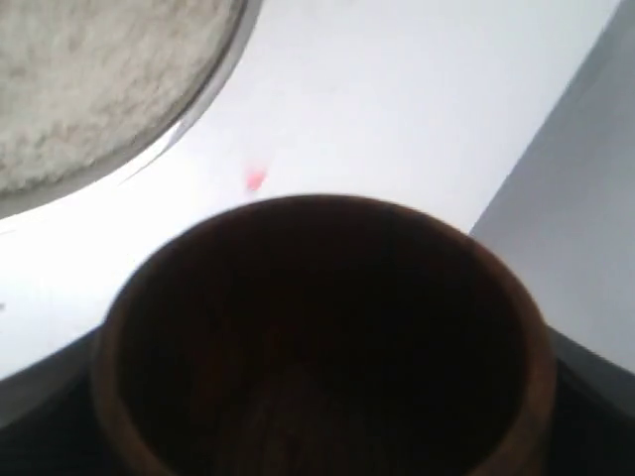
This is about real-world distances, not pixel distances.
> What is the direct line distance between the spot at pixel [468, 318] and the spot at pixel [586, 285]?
About 50.8 centimeters
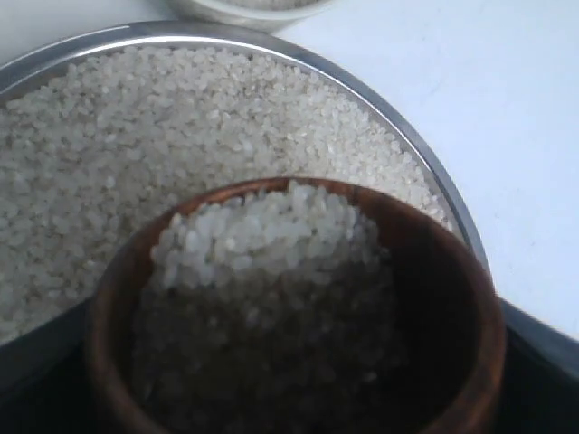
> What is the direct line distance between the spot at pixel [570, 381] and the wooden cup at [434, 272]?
About 3.2 centimeters
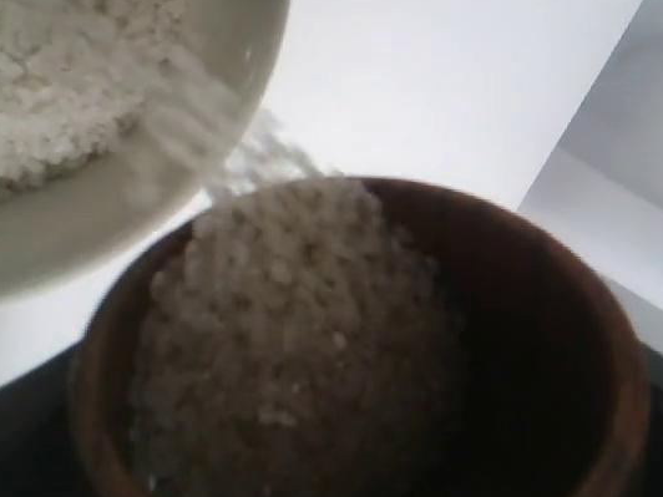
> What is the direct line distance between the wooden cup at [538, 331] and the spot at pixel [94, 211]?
About 9.8 centimeters
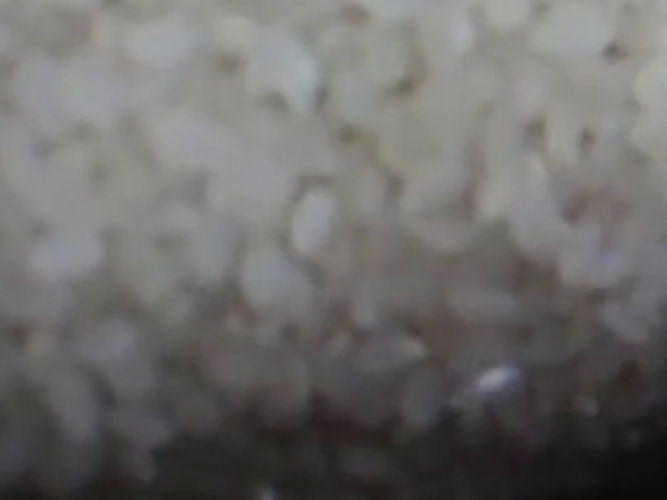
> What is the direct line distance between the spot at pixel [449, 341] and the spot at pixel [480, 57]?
About 2.1 centimeters
